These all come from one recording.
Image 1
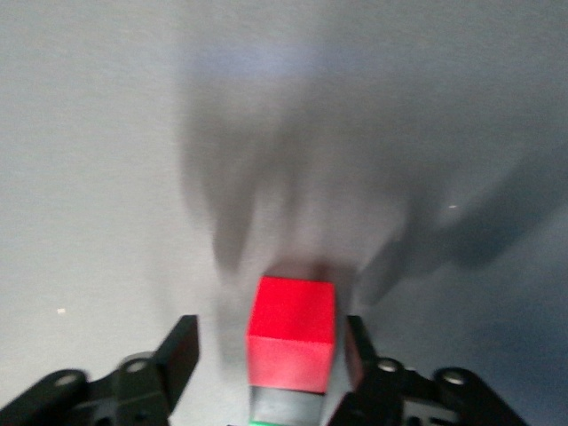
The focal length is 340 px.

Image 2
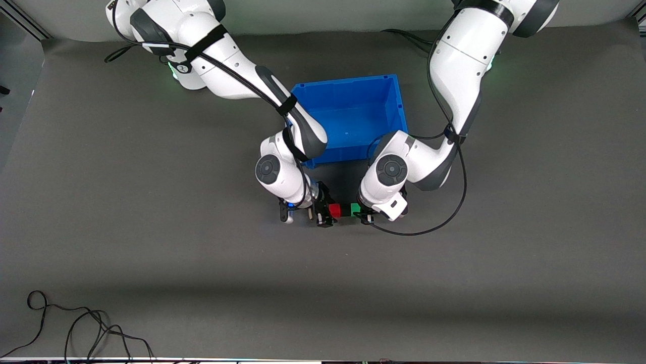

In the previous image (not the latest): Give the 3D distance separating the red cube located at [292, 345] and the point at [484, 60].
0.121 m
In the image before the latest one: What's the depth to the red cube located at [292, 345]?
0.135 m
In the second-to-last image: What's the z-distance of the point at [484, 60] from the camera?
0.110 m
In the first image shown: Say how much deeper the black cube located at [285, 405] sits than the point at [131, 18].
0.038 m
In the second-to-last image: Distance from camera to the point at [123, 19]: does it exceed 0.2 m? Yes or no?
no
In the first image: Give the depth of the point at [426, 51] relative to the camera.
0.111 m
